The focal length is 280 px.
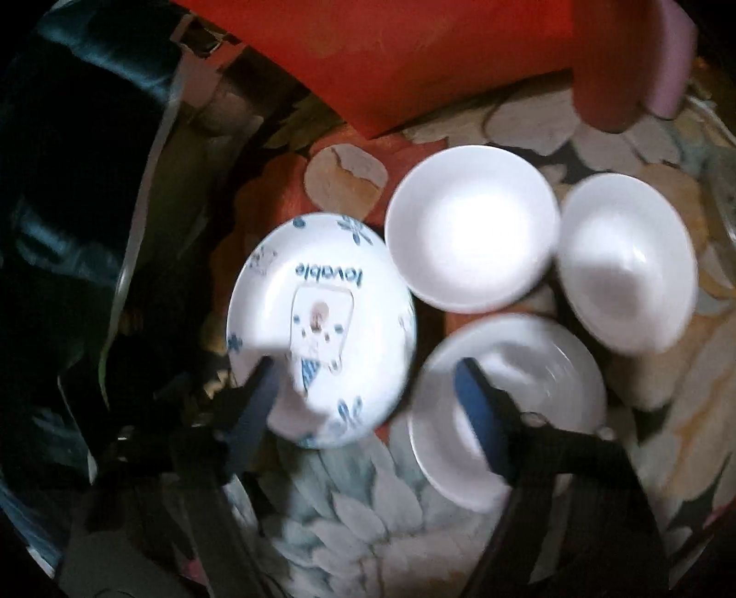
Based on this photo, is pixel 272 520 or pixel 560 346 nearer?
pixel 560 346

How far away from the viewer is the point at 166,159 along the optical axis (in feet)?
0.902

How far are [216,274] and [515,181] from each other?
1.127ft

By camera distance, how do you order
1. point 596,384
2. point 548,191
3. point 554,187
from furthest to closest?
point 554,187 > point 548,191 > point 596,384

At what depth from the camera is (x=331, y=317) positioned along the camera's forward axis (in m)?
0.233

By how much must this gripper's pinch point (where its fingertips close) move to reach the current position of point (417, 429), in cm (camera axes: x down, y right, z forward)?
(4.2, 3.0, 1.8)

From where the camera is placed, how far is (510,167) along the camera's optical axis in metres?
0.149

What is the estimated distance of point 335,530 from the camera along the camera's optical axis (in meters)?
0.200

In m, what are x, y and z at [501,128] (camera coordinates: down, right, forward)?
(-0.147, 0.123, 0.199)

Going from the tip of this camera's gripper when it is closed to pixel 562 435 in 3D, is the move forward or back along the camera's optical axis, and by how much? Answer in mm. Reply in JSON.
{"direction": "back", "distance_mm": 66}

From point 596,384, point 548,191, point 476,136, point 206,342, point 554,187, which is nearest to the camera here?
point 596,384

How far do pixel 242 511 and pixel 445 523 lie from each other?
0.254 m

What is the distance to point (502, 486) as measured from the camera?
12.3 cm

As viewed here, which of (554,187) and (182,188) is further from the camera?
(182,188)

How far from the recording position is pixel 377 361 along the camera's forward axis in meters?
0.207

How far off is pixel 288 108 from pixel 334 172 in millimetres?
181

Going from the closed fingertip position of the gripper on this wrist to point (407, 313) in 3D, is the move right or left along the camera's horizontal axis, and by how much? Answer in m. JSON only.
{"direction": "right", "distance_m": 0.027}

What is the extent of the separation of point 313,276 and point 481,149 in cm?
17.0

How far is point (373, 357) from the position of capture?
20.9 centimetres

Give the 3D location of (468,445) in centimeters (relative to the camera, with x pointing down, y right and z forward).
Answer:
(10.1, 7.0, 16.0)

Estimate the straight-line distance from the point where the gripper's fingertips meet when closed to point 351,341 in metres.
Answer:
0.092

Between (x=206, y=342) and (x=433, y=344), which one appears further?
(x=206, y=342)

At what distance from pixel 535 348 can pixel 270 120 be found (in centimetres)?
43.4

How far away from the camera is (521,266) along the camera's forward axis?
0.488ft

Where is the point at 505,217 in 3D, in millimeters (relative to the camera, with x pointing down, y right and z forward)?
(-50, 94, 166)

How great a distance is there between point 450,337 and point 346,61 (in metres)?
0.220

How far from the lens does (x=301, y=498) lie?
22.3cm
